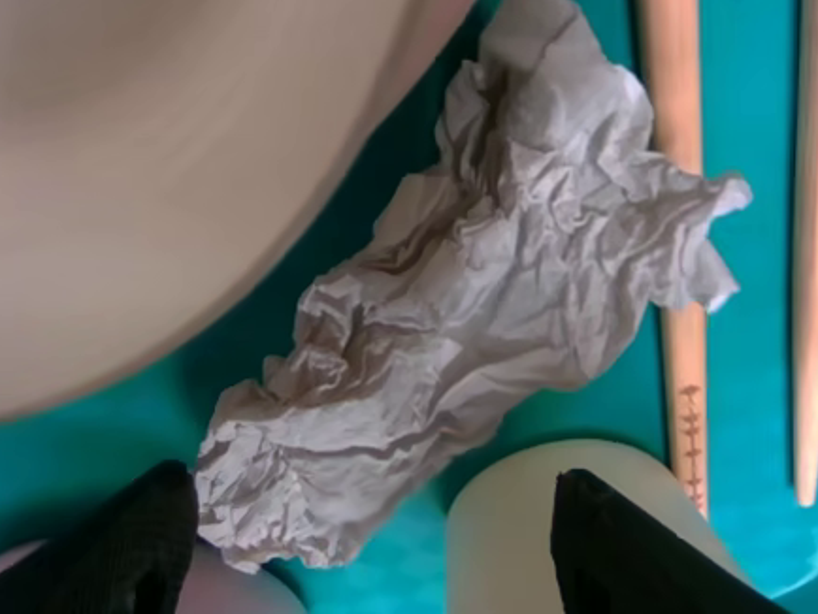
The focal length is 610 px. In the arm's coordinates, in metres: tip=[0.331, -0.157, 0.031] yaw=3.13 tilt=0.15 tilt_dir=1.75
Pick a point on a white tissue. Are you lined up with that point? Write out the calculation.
White tissue: at (539, 236)
Spot straight below the gripper: (369, 436)
Error right in the picture ≈ 0.025 m
Error up in the picture ≈ 0.037 m
Picture right, in the arm's axes = (cos(yaw), sin(yaw)) = (cos(3.13), sin(3.13)) = (-1.000, 0.012)
Picture up, in the arm's axes = (-sin(yaw), cos(yaw)) = (-0.012, -1.000)
Move = error right × picture right + error up × picture up = 0.025 × (-1.000, 0.012) + 0.037 × (-0.012, -1.000) = (-0.025, -0.037) m
Goal = tip + move = (0.331, -0.157) + (-0.025, -0.037) = (0.306, -0.194) m
Length of the move = √((-0.025)² + (-0.037)²) = 0.045 m
Lined up (within 0.02 m)? 0.045 ≥ 0.02, so no
